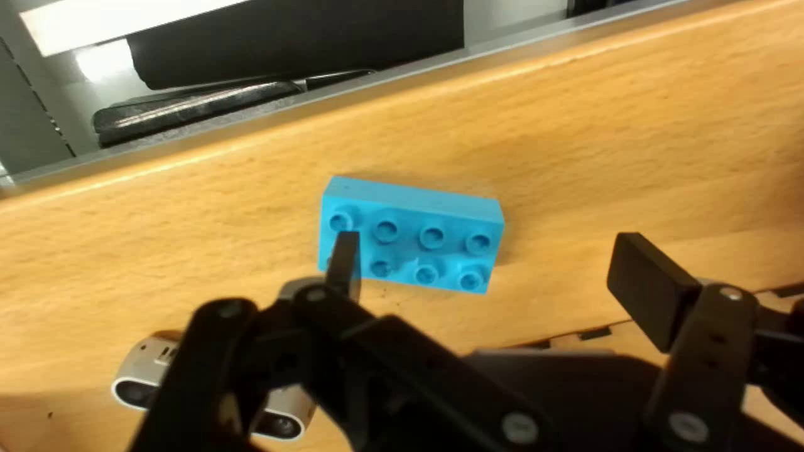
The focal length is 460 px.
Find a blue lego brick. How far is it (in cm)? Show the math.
Position in the image: (431, 231)
Opposite edges: (320, 222), (497, 248)
Apparent span = sqrt((497 - 320)^2 + (248 - 222)^2) = 179 px
True span ≈ 6.9 cm
Distance = focal length * true span / apparent span = 460 * 6.9 / 179 = 17.7 cm
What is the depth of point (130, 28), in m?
0.290
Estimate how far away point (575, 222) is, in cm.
20.3
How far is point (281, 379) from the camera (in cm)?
11.7
